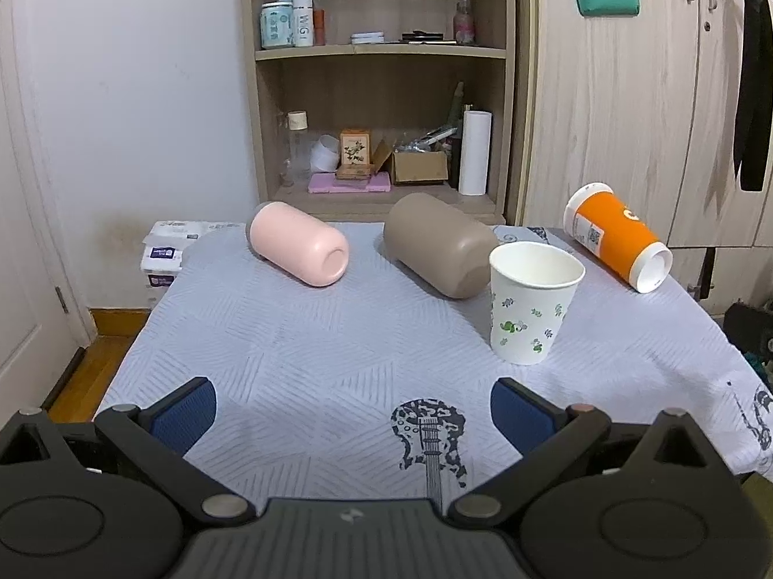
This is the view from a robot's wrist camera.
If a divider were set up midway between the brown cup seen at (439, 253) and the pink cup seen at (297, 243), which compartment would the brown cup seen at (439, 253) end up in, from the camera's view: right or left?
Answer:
right
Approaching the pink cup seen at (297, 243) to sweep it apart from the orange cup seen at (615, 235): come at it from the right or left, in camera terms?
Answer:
right
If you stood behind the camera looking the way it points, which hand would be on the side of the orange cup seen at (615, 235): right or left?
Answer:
right
